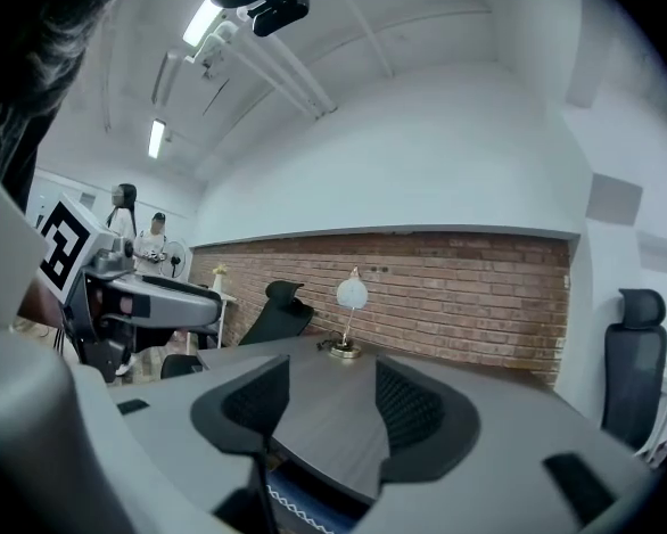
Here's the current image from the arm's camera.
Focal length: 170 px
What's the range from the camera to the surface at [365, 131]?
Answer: 108.5 centimetres
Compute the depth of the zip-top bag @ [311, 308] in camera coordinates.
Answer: not in the image
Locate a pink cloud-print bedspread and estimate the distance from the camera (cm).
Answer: pink cloud-print bedspread not visible
